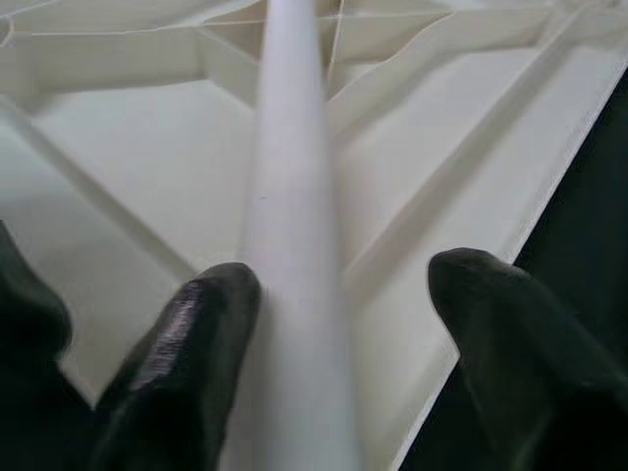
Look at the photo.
**Question:** From the camera's viewpoint, is point <515, 338> closer in than point <285, 418>? Format: JSON
**Answer:** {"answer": true}

**Question:** Distance from point <285, 418> to point <515, 338>? Give it in centimetres. Format: JSON
**Answer:** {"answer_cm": 5.1}

**Question:** Need depth of point <497, 333> from the camera. Give it in centimetres. Format: JSON
**Answer:** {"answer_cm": 6.9}

**Question:** Say the depth of point <160, 377>. Give it in centimetres. Format: JSON
**Answer:** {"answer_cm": 5.7}

**Question:** delta depth point <483, 162> vs point <305, 153>? Give it in centimetres. Format: JSON
**Answer:** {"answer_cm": 5.1}

**Question:** Can you estimate how far point <578, 334> is from point <160, 377>? Give it in centimetres. Format: JSON
**Answer:** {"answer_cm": 6.3}

